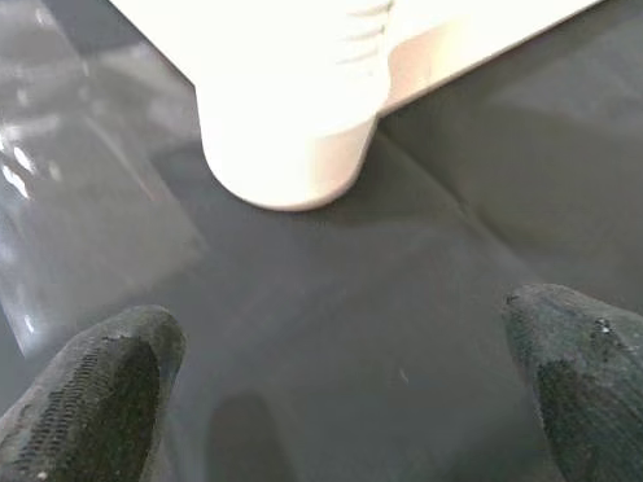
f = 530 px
Tell me how far into the scene the spot at pixel (x=14, y=145) sits, measured from the camera. [meters] Just the number. 0.187
Seen from the camera, which is farther off, the spot at pixel (x=296, y=463) or the spot at pixel (x=57, y=13)? spot at pixel (x=57, y=13)
Compared with the spot at pixel (x=434, y=167), is the spot at pixel (x=498, y=276) farther from the camera? Return a boolean. False
From the camera, how far is the spot at pixel (x=116, y=274)? [meters] Just the number. 0.158
What's the straight distance from the spot at pixel (x=116, y=274) over to the spot at pixel (x=245, y=368)? [meters] Just the number. 0.051
